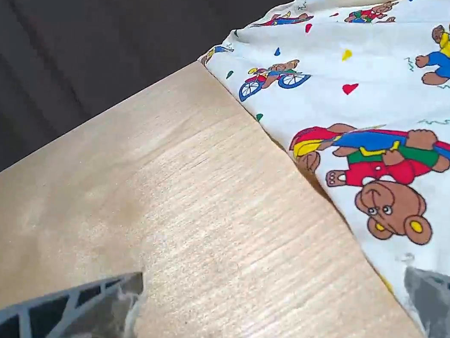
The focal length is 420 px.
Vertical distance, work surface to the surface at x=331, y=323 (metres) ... 0.000
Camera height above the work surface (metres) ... 0.110
